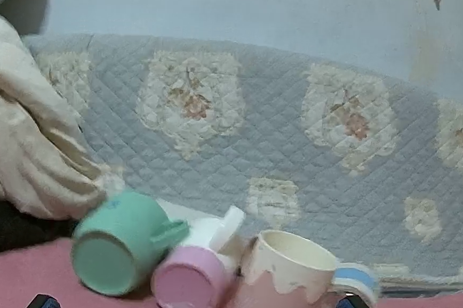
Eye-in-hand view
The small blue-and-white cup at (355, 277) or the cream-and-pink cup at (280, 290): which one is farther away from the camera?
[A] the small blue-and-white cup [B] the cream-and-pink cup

A

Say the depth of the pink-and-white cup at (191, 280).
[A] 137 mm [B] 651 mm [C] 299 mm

C

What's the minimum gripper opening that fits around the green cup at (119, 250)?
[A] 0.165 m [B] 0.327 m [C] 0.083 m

C

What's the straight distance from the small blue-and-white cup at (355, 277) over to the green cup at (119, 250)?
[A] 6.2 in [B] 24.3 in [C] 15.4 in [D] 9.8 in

D

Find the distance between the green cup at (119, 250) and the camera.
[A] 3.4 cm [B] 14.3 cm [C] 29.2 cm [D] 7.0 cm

C

